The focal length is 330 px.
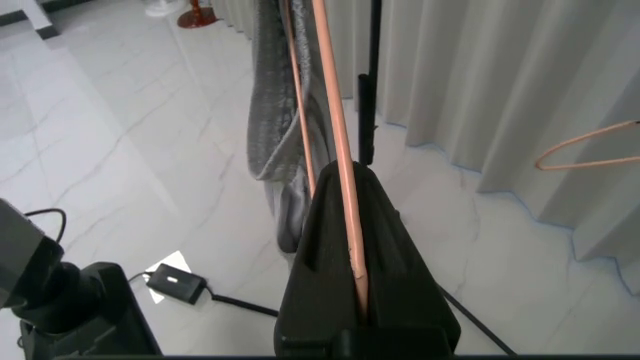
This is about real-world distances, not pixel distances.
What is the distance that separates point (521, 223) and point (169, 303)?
139.5cm

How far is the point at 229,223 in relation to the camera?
1.41m

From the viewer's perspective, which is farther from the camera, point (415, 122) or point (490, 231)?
point (415, 122)

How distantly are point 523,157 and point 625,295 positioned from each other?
0.56 meters

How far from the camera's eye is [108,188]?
1.60m

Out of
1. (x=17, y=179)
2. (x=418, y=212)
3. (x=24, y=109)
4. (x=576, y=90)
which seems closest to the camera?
(x=576, y=90)

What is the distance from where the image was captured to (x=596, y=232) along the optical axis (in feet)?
3.50

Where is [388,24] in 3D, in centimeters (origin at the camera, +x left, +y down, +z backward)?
(-30.3, -66.4, -138.6)

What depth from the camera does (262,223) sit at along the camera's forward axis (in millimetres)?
1402

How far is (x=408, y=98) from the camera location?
60.96 inches

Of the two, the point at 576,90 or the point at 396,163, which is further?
the point at 396,163

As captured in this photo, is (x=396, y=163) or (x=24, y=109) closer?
(x=396, y=163)

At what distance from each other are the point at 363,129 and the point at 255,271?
72.8 centimetres

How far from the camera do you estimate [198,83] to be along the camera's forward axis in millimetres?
2196

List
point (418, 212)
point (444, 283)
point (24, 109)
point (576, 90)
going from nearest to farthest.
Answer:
point (576, 90) < point (444, 283) < point (418, 212) < point (24, 109)

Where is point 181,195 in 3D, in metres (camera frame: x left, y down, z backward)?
(0.653, 0.081, -1.539)

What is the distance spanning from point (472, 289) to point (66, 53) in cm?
337.0

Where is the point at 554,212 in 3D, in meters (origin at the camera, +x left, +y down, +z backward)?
(-0.883, 0.127, -1.190)

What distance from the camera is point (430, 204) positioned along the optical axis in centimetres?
137.4

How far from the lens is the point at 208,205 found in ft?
4.88

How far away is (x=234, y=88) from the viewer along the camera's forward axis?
83.22 inches

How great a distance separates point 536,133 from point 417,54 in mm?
532

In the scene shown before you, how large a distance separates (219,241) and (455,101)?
1147 mm
